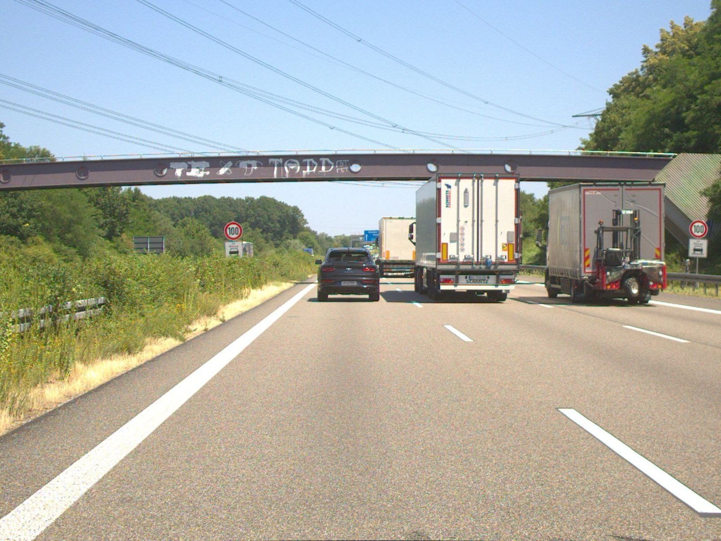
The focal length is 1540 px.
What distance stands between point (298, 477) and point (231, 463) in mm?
776

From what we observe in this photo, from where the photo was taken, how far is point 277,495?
9590 mm

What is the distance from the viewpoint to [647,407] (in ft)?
49.9

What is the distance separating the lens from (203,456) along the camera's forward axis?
1146cm

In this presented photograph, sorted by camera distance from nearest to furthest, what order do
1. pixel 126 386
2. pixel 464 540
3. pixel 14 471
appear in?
1. pixel 464 540
2. pixel 14 471
3. pixel 126 386

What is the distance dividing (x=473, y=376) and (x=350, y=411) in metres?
4.61

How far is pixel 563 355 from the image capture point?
22816 mm

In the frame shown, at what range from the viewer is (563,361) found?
2155 centimetres

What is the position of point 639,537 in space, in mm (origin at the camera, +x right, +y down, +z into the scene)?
(1492, 1418, 8261)

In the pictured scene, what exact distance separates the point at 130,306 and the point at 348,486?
57.8ft

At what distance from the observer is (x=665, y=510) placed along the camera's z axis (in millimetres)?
9067

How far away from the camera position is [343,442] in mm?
12278

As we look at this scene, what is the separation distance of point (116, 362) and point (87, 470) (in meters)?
9.07

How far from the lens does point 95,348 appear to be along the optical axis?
809 inches

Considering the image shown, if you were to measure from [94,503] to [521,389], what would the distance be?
28.4ft

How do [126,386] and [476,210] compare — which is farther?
[476,210]

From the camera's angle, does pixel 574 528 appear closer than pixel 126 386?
Yes

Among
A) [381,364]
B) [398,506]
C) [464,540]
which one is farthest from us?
[381,364]

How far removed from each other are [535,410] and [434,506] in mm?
5607

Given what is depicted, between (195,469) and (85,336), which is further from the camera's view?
(85,336)

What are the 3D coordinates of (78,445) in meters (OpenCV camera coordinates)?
(-2.21, 1.36, 12.09)

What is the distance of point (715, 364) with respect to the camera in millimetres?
21292

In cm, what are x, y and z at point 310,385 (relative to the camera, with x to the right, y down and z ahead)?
(-57, 131, 1766)
